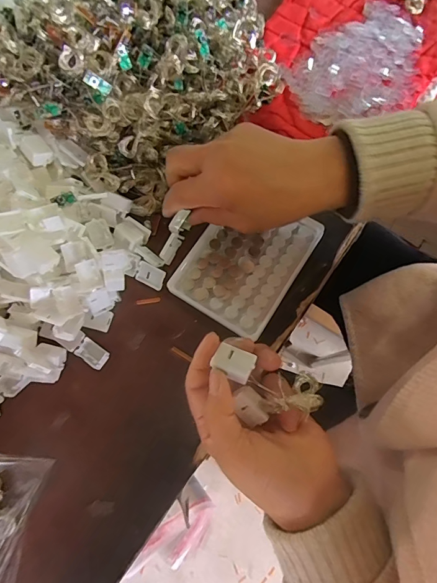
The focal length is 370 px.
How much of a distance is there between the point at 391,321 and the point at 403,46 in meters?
0.312

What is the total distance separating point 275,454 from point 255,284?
0.149 m

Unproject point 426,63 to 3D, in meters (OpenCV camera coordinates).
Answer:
(0.233, -0.255, 0.418)

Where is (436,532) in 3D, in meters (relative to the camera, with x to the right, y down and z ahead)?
(0.121, 0.133, 0.207)

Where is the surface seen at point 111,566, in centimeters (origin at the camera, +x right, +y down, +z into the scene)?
(-8.2, 20.9, 28.5)

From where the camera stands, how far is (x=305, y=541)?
0.760ft

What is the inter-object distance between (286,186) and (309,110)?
0.196m

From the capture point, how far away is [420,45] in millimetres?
427

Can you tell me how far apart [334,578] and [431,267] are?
36.7 cm

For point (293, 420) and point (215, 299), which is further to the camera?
point (215, 299)

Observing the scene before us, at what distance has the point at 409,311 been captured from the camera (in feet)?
1.415

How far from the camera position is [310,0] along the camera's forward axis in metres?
0.454

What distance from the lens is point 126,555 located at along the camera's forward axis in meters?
0.285

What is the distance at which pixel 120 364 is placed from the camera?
13.34 inches

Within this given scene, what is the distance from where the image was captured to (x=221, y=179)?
0.839 ft

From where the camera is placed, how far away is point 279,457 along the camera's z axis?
0.776 ft

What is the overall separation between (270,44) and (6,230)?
36.4cm

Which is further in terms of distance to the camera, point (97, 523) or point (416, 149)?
point (97, 523)

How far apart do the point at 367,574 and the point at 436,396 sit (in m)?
0.123

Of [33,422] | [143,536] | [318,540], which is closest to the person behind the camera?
[318,540]

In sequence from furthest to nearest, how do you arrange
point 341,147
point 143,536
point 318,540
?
point 143,536 > point 341,147 > point 318,540

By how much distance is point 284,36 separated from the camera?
1.451ft
